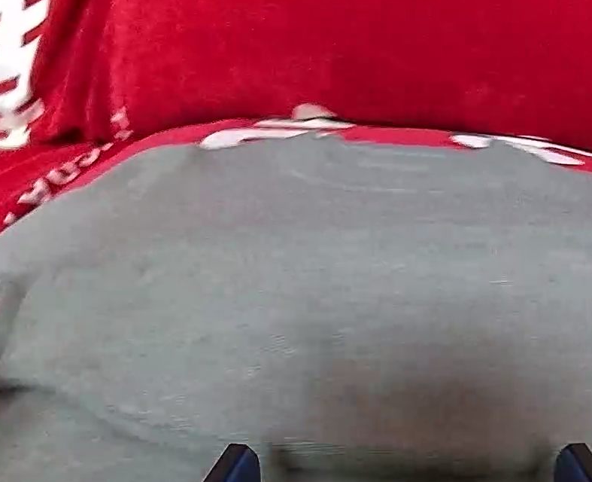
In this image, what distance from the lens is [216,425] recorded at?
5.98 inches

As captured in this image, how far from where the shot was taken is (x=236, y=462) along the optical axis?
10.1 centimetres

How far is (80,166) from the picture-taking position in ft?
1.595

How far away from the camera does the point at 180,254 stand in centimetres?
24.6

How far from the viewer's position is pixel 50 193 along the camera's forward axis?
0.454 metres

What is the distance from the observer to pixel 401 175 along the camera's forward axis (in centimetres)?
28.5

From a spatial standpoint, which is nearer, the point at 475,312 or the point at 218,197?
the point at 475,312

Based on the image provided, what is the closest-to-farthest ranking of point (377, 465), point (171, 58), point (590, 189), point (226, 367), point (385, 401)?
point (377, 465) → point (385, 401) → point (226, 367) → point (590, 189) → point (171, 58)

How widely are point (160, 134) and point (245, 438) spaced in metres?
0.408

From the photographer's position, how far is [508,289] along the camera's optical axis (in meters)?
0.185

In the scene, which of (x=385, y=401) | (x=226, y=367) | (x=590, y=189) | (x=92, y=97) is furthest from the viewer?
(x=92, y=97)

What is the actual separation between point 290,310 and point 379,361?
0.047m

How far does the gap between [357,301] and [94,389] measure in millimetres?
116

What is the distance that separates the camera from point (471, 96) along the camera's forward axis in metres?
0.332

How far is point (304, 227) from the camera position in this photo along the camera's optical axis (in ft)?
0.811

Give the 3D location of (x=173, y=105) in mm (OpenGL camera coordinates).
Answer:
(-132, 144, -464)

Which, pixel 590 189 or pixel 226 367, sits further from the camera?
pixel 590 189

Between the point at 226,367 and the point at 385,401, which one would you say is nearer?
the point at 385,401

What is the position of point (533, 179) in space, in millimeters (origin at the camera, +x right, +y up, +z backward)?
(144, 43, -260)

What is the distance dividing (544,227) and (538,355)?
0.092 metres

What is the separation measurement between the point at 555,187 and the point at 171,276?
0.738 ft

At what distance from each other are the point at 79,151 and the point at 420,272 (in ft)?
1.563

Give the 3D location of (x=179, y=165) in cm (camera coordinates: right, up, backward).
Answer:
(-8.8, 5.8, -33.9)
